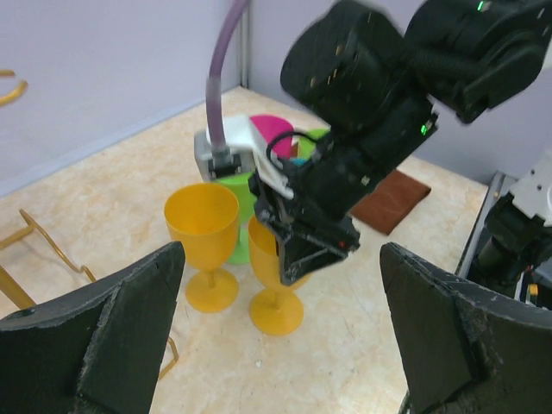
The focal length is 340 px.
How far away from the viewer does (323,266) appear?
32.8 centimetres

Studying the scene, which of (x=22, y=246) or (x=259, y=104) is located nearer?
(x=22, y=246)

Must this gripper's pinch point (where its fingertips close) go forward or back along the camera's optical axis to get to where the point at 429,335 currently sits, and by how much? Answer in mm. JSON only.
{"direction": "back", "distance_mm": 50}

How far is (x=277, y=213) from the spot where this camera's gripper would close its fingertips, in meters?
0.115

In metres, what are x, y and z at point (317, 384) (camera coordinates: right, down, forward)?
(0.045, 0.213, 0.403)

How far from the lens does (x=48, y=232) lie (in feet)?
1.772

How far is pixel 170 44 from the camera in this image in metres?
0.776

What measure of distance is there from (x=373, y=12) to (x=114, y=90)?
0.681m

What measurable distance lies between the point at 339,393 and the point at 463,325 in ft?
1.215

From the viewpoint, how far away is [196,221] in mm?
422

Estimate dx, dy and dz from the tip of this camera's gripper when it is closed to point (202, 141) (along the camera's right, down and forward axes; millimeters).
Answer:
(-57, -67, 93)

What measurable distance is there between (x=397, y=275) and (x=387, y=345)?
36.6cm

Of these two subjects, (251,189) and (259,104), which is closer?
(251,189)

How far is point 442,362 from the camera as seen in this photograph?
0.300 feet

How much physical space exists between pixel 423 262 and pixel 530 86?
28.06 inches

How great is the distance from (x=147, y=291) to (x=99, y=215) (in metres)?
0.536

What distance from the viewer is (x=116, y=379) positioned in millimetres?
90

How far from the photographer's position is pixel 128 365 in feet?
0.319

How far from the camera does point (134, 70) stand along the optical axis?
2.397 feet

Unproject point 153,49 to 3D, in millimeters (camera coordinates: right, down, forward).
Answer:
(-284, -353, 746)

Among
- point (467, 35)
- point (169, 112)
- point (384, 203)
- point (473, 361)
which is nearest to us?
point (473, 361)

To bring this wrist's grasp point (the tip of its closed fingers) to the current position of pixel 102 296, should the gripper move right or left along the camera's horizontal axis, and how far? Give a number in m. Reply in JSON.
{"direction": "left", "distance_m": 0.047}

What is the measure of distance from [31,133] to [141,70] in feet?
0.851

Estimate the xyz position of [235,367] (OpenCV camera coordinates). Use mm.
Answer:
(-54, 196, 409)

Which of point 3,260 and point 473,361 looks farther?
point 3,260

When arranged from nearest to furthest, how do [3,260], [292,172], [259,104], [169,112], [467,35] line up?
[467,35], [292,172], [3,260], [169,112], [259,104]

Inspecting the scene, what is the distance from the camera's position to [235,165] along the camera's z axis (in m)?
0.240
